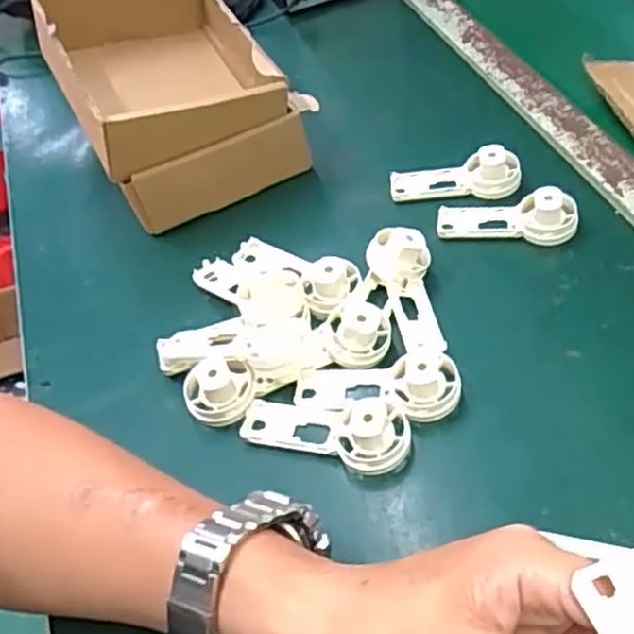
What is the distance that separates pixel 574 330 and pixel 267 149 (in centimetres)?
25.7

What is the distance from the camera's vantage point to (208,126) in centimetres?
50.3

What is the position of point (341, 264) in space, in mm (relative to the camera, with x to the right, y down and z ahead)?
(16, -34, 458)

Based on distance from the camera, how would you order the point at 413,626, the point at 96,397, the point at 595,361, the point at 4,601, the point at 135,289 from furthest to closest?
the point at 135,289
the point at 96,397
the point at 595,361
the point at 4,601
the point at 413,626

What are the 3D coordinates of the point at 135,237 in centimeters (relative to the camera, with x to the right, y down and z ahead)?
(-13.0, -5.8, 54.8)

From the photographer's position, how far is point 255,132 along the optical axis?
52.4 cm

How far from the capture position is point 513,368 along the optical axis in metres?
0.417

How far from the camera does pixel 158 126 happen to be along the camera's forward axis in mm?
487

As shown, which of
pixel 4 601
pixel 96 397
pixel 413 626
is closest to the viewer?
pixel 413 626

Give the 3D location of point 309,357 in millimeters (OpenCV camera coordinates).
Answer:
(-3, 24, 441)

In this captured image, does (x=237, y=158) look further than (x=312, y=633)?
Yes

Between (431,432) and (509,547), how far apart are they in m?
0.142

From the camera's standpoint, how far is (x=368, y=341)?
42.5cm

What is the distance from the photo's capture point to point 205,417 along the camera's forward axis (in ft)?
1.389

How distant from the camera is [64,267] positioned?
54.3cm

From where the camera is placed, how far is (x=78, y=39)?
1.839 ft

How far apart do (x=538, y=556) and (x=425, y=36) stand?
558 millimetres

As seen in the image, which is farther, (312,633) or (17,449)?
(17,449)

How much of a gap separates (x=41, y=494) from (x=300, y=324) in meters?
0.165

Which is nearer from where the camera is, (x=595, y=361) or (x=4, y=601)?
(x=4, y=601)

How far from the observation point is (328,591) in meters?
0.279

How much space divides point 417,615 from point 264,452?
17.6cm
